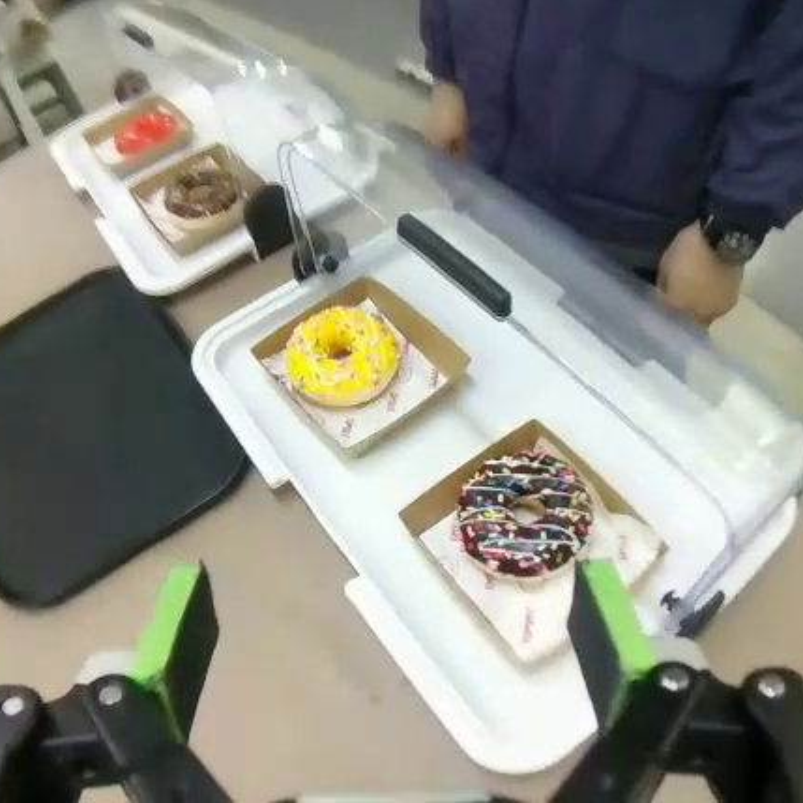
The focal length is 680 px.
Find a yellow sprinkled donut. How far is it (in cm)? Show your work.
Pixel: (341, 352)
Endpoints: (285, 357), (399, 357)
Size in the image = 399 - 285 = 114 px
Physical size ≈ 9.3 cm
Depth = focal length × physical size / size in the image = 680 × 9.3 / 114 = 55.5 cm
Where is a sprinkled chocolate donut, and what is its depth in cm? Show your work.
Pixel: (511, 549)
Endpoints: (457, 514), (592, 514)
Size in the image = 592 - 457 = 135 px
Physical size ≈ 9.1 cm
Depth = focal length × physical size / size in the image = 680 × 9.1 / 135 = 45.8 cm
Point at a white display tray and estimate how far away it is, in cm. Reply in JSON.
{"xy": [517, 717], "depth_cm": 38.1}
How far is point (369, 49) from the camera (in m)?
2.565
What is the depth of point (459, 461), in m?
0.508
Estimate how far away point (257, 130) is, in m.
0.583
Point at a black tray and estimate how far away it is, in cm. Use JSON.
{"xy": [88, 438], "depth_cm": 57.3}
